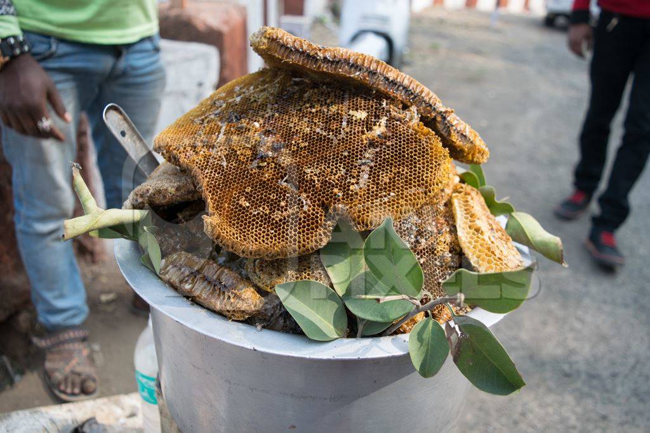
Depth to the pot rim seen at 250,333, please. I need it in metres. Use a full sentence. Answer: The pot rim seen at 250,333 lies at roughly 0.85 metres from the camera.
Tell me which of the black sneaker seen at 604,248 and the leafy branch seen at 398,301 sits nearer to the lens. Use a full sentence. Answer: The black sneaker seen at 604,248 and the leafy branch seen at 398,301 differ in depth, and the closer of them is the leafy branch.
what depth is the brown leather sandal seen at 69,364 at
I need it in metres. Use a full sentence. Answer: Along the camera's viewing axis, the brown leather sandal seen at 69,364 is 1.55 metres out.
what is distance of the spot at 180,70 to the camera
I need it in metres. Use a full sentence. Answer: The camera sees the spot at 180,70 at a depth of 1.91 metres.
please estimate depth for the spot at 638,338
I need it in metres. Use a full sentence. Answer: The distance between the lens and the spot at 638,338 is 1.83 metres.
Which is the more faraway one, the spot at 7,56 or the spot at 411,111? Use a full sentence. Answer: Between the spot at 7,56 and the spot at 411,111, the more distant from the lens is the spot at 7,56.
